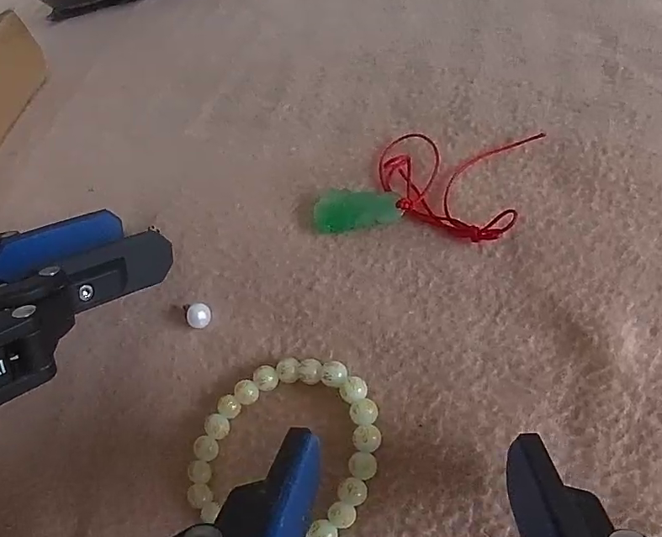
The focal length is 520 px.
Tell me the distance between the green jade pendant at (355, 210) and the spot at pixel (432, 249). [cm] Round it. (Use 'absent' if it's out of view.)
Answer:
Estimated: 3 cm.
